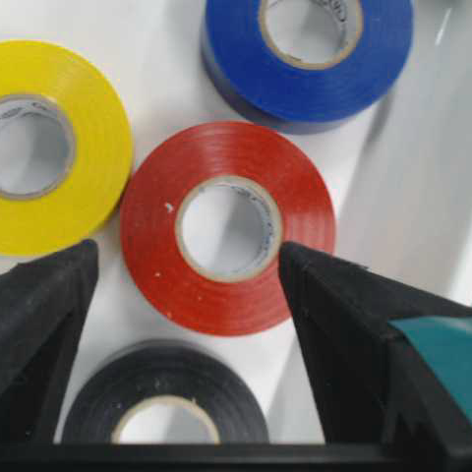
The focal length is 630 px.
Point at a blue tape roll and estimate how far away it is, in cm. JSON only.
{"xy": [282, 95], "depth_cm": 21.7}
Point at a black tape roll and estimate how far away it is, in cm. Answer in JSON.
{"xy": [157, 369], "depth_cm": 20.8}
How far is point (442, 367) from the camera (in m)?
0.090
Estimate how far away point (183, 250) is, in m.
0.210
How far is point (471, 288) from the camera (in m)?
0.195
